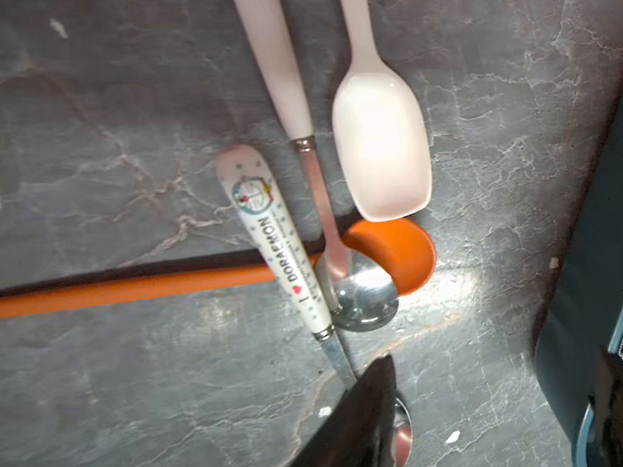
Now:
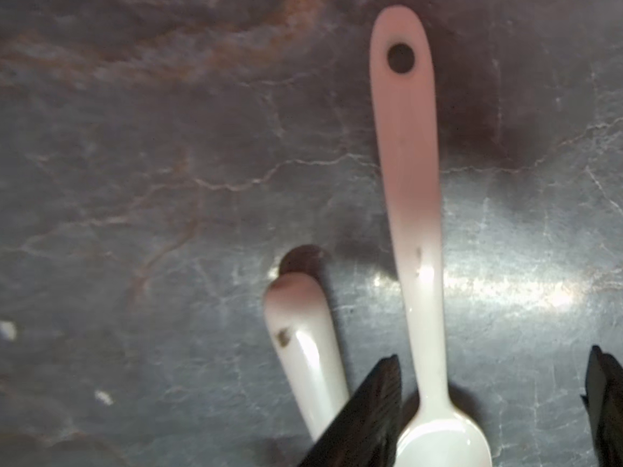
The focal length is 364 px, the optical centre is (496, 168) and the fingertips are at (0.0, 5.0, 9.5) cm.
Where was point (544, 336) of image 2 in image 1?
[446, 12]
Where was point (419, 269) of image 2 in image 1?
out of view
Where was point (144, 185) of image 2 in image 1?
out of view
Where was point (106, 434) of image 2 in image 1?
[61, 75]
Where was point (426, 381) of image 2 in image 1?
[353, 19]
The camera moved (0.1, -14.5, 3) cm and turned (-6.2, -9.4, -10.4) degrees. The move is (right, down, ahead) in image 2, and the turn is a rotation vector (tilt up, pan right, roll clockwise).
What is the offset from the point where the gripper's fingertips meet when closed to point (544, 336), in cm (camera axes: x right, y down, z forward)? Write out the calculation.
Same point in image 1: (446, 12)
Lens distortion: small
Corrected for the turn = (446, 12) rotated by (6.2, 9.4, 10.4) degrees = (539, -38)
Parallax in y = -38 - 336 = -374 px
Pixels from centre = -38 - 168 = -206 px
Depth = (focal length · move down - pixels from centre · move ahead) / parallax = (364 · (-14.5) - (-206) · 3) / (-374) = (-5278 - (-618)) / (-374) = -4660 / (-374) = 12.5 cm
Right of the camera ≈ 1.6 cm
Down from the camera ≈ 5.4 cm
Offset = (right, down, depth) - fingertips = (1.6, 5.4, 12.5) - (0.0, 5.0, 9.5) = (1.6, 0.4, 3.0) cm
Would closing now pinch that exact spot? no
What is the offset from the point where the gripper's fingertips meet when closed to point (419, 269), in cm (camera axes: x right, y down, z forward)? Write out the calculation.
Same point in image 1: out of view, so can't triangulate
Depth by eye ≈ 9.8 cm
Right of the camera ≈ -2.1 cm
Down from the camera ≈ 2.5 cm
Offset = (right, down, depth) - fingertips = (-2.1, 2.5, 9.8) - (0.0, 5.0, 9.5) = (-2.1, -2.5, 0.3) cm
Would closing now pinch that exact spot? no
